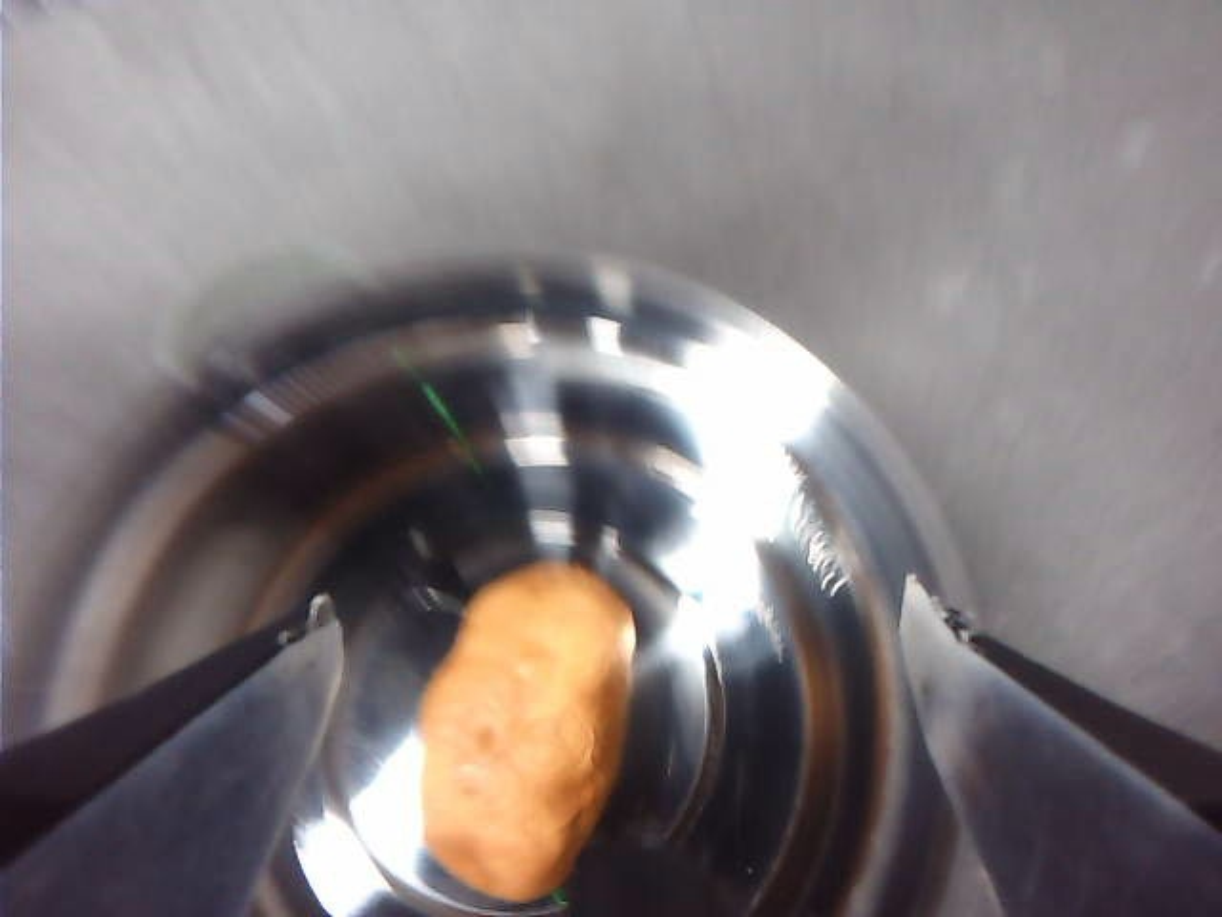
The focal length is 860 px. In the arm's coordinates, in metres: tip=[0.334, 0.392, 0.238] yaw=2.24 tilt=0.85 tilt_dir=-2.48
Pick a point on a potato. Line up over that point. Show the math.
Potato: pixel (527, 726)
Going straight down, the gripper lands at: (614, 751)
Error right in the image ≈ -0.024 m
Error up in the image ≈ 0.005 m
Image right, in the arm's axes = (cos(yaw), sin(yaw)) = (cos(2.24), sin(2.24)) = (-0.620, 0.784)
Image up, in the arm's axes = (-sin(yaw), cos(yaw)) = (-0.784, -0.620)
Move = error right × image right + error up × image up = -0.024 × (-0.620, 0.784) + 0.005 × (-0.784, -0.620) = (0.011, -0.022) m
New position = tip + move = (0.334, 0.392) + (0.011, -0.022) = (0.345, 0.370) m
Length of the move = √(0.011² + (-0.022)²) = 0.025 m
Lined up before moving (within 0.02 m)? 0.025 ≥ 0.02, so no
